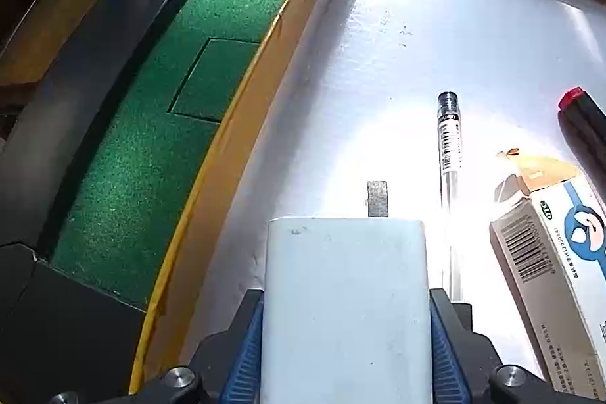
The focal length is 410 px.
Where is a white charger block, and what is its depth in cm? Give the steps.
Location: (347, 339)
Opposite edges: (263, 320), (429, 320)
Span in the image = 429 − 263 = 166 px
True span ≈ 4.3 cm
Depth = focal length × true span ÷ span in the image = 410 × 4.3 ÷ 166 = 10.6 cm
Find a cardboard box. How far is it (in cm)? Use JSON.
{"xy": [573, 285], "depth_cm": 11.1}
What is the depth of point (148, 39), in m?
0.186
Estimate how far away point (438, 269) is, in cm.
13.2
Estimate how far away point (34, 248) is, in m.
0.137
